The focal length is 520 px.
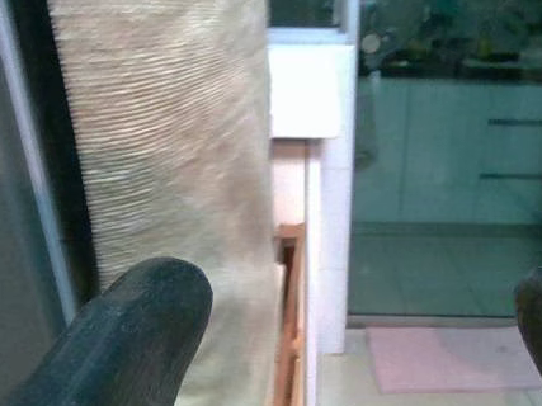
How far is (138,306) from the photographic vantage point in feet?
0.256

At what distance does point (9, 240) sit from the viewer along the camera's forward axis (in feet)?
0.537

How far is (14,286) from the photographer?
169 millimetres

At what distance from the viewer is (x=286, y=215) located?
30.54 inches

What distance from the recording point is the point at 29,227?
16.3cm

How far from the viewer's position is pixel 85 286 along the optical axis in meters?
0.172

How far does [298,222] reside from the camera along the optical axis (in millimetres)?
779

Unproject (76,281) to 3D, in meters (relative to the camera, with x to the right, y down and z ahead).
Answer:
(-0.062, 0.025, 0.171)

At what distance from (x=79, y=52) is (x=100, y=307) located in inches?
3.67

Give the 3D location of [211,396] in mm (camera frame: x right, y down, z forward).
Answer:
(-23, 76, 200)

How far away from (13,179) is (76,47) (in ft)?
0.140

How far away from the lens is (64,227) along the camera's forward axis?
0.164 m

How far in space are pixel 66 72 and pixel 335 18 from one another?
102.3 centimetres

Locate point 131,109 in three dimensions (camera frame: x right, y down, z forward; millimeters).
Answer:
(-39, -26, 153)

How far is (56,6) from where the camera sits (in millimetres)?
141

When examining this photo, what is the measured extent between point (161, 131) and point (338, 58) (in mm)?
926
